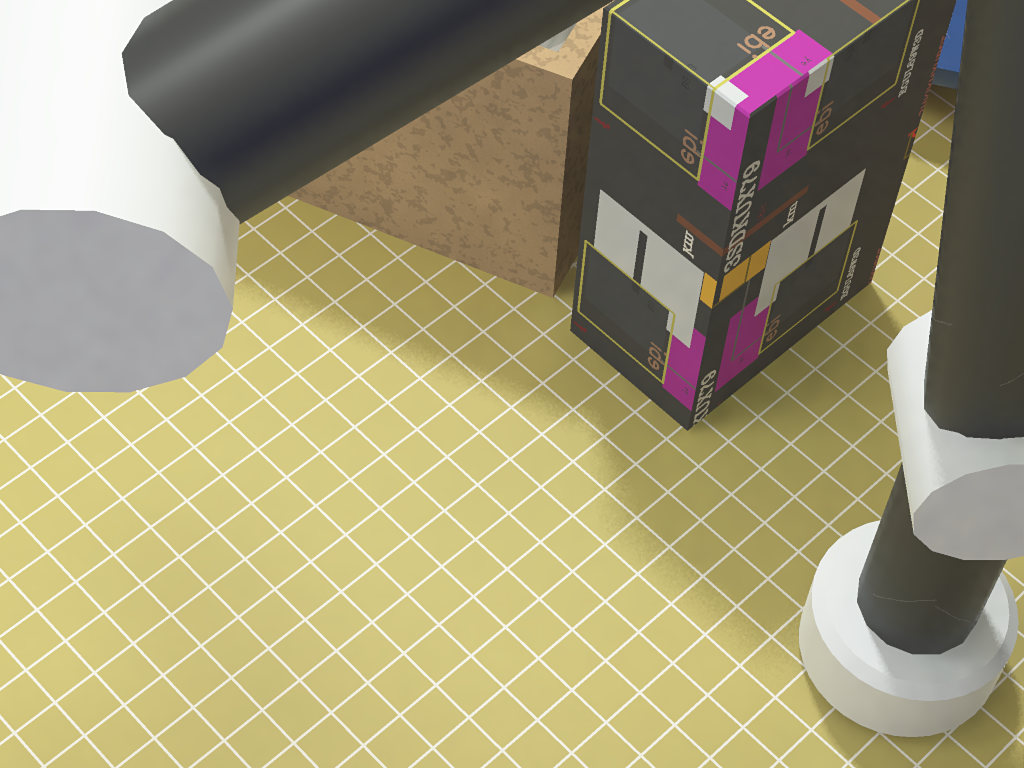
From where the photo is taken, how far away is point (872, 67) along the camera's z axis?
627 millimetres

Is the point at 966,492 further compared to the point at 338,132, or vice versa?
the point at 966,492

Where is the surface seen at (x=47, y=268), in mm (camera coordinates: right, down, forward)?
(-77, -19, 326)

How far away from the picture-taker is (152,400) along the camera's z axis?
0.72 meters

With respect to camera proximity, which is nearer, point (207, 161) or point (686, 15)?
point (207, 161)

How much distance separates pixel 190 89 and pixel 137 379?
0.182ft

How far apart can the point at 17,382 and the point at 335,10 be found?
428mm

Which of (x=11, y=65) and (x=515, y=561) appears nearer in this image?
(x=11, y=65)

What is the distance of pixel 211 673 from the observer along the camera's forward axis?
0.66m

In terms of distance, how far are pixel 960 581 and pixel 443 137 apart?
248 millimetres

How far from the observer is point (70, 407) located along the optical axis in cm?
71.8

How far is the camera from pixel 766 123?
596 millimetres

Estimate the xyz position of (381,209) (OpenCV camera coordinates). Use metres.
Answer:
(-0.051, -0.068, 0.760)

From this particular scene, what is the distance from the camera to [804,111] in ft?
2.00

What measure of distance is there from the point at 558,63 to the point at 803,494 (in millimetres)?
179

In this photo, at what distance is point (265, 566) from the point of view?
2.240 ft

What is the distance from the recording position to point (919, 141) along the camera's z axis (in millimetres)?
810
